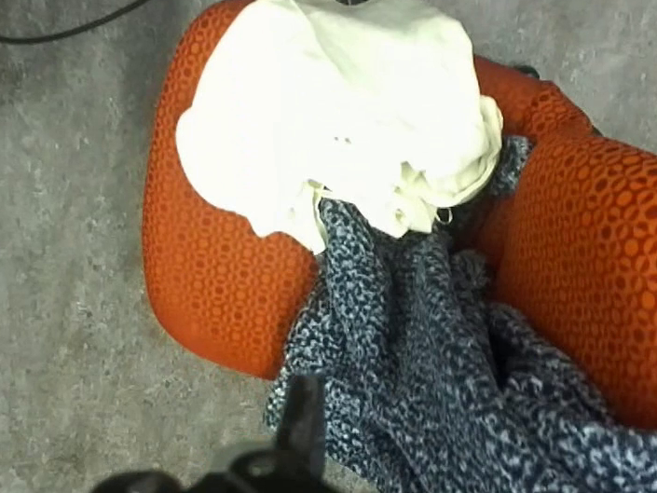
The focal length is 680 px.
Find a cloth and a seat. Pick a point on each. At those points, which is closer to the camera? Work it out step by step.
Cloth: at (351, 118), depth ~ 72.8 cm
Seat: at (650, 269), depth ~ 48.6 cm
Compare the depths: 48.6 < 72.8
Closer: seat
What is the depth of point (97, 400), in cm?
164.9
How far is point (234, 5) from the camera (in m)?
0.81
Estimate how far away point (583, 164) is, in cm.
57.0
